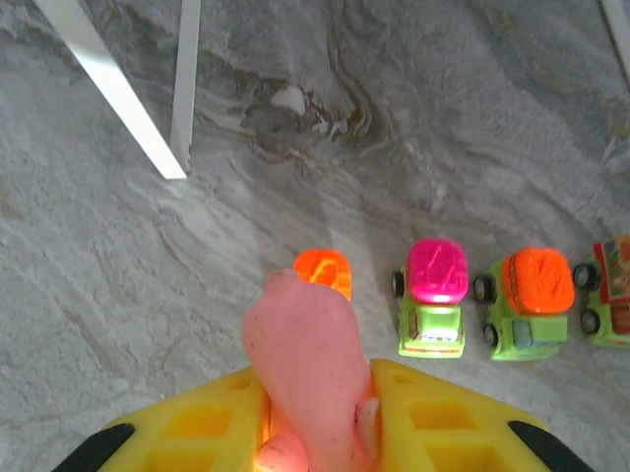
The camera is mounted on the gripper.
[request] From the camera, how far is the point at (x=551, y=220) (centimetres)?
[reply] 21.0cm, roughly.
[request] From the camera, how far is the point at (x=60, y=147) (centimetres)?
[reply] 22.0cm, roughly.
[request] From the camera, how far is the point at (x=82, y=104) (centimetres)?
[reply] 22.9cm, roughly.
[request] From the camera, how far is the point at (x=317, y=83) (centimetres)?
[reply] 23.7cm, roughly.
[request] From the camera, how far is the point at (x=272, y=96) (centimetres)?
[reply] 23.3cm, roughly.
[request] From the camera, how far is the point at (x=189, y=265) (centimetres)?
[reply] 19.9cm, roughly.
